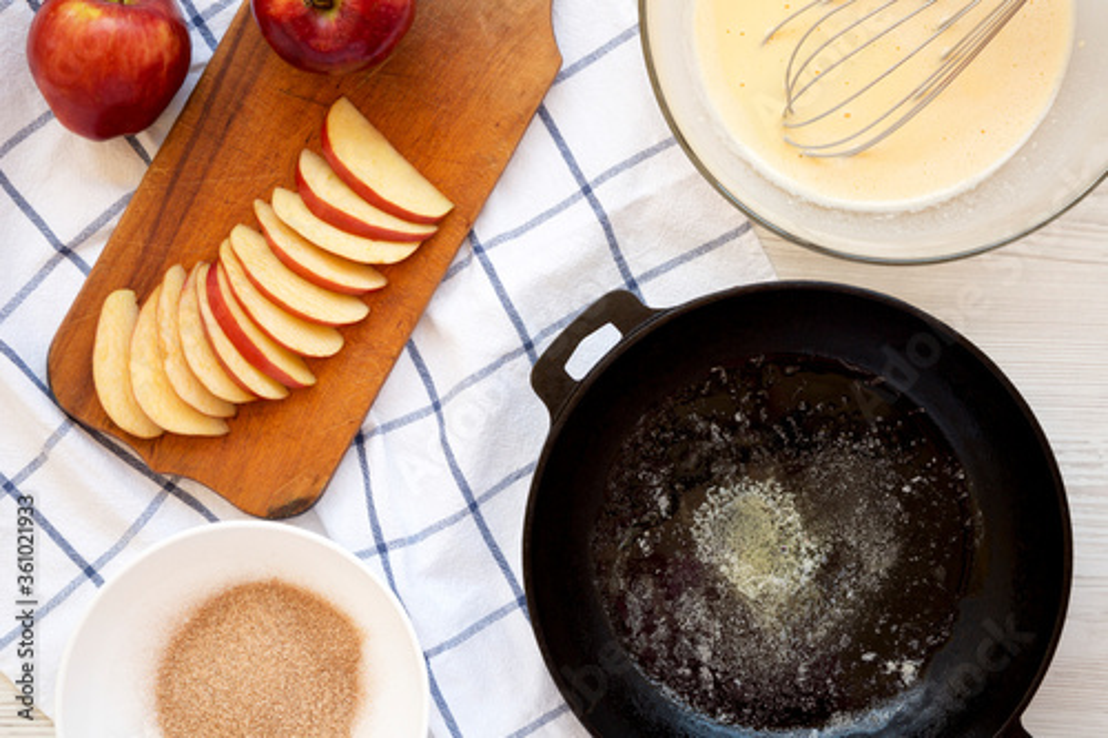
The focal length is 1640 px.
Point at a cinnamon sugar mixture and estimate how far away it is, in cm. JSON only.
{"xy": [262, 668], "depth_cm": 79.1}
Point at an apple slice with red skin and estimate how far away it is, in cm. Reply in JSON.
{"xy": [176, 349], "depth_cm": 78.1}
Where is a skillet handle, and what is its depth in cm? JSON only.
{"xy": [577, 333], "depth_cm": 76.3}
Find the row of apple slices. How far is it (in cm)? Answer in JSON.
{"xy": [267, 289], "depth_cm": 77.5}
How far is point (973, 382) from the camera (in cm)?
77.6
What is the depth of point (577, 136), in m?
0.787
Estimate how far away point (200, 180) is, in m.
0.785
